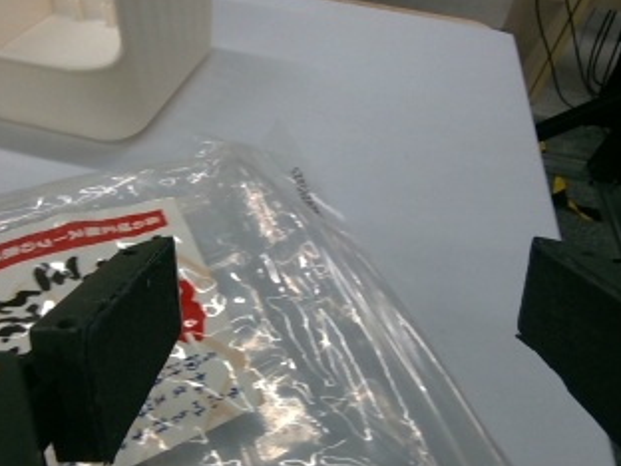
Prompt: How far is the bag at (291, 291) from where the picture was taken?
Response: 19 cm, roughly.

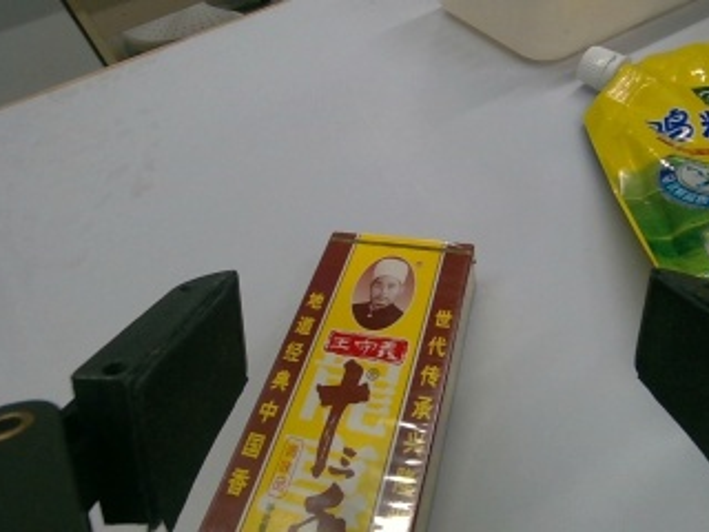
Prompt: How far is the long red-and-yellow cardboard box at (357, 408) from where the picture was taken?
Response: 15 cm, roughly.

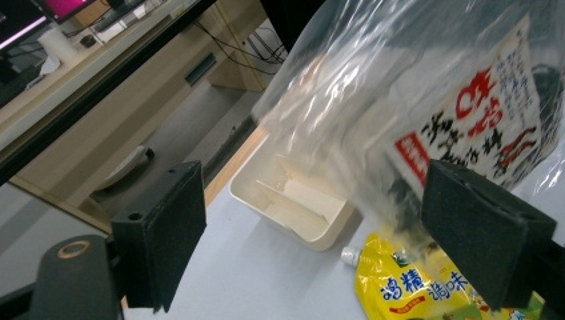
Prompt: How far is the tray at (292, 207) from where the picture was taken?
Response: 40 cm, roughly.

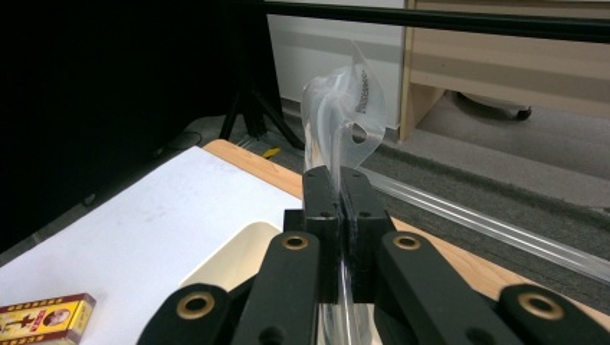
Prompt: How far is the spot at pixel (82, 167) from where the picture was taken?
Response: 138 cm, roughly.

